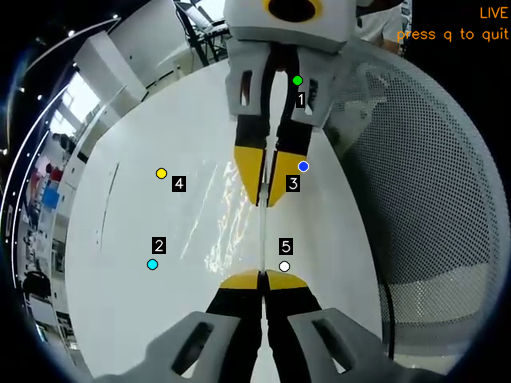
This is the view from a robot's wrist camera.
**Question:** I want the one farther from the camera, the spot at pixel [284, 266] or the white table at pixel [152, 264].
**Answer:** It would be the white table at pixel [152, 264].

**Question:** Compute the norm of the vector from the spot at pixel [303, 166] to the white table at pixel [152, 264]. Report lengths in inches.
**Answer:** approx 11.4in

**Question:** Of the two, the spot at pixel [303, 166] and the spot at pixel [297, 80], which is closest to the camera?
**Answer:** It's the spot at pixel [297, 80].

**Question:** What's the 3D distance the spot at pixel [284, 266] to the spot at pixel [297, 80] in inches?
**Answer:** About 7.7in, straight-line.

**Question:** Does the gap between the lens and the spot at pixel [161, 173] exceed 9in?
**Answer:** Yep.

